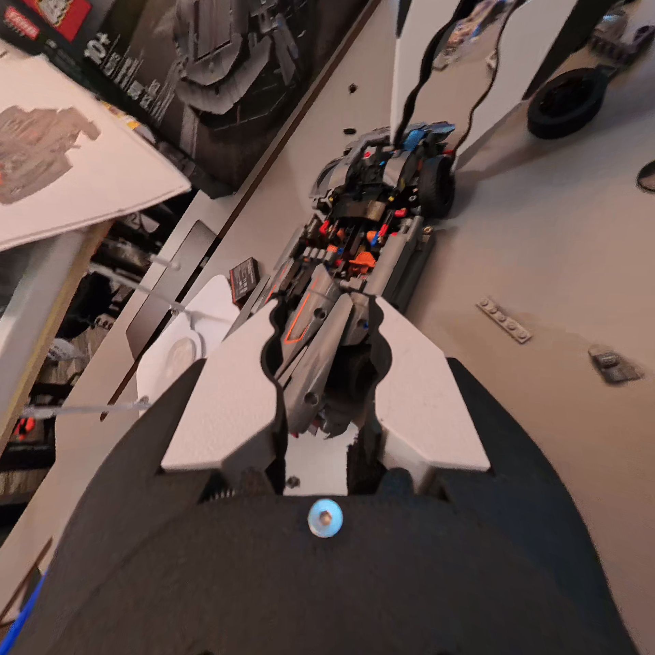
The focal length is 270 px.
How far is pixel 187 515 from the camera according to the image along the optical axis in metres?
0.05

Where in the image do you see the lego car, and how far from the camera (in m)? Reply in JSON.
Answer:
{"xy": [358, 230], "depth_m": 0.239}

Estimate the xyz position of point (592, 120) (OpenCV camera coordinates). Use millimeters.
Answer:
(189, -148, 196)

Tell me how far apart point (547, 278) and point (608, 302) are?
0.111 feet

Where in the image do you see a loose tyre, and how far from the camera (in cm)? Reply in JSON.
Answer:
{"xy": [563, 102], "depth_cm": 19.7}

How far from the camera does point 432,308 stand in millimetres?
219

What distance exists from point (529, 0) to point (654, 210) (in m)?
0.14

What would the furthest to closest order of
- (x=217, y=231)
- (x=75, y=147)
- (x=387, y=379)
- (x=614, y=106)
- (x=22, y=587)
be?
1. (x=22, y=587)
2. (x=217, y=231)
3. (x=75, y=147)
4. (x=614, y=106)
5. (x=387, y=379)

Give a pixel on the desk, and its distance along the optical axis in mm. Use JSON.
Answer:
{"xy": [531, 248], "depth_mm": 194}

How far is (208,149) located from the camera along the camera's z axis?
0.39m

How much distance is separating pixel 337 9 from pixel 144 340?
1.884 feet

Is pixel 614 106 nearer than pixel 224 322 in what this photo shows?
Yes

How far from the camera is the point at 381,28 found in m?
0.36

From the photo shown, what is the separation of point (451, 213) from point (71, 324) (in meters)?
2.37

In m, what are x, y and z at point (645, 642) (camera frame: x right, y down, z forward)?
(0.143, 0.141, 0.123)

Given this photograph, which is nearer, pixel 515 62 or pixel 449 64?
pixel 515 62

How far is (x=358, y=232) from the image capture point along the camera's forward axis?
0.783ft

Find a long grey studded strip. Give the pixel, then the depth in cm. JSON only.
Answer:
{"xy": [505, 320], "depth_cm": 18.6}

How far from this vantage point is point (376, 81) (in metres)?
0.34

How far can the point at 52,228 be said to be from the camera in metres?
0.20

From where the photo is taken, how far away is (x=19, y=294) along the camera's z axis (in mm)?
213
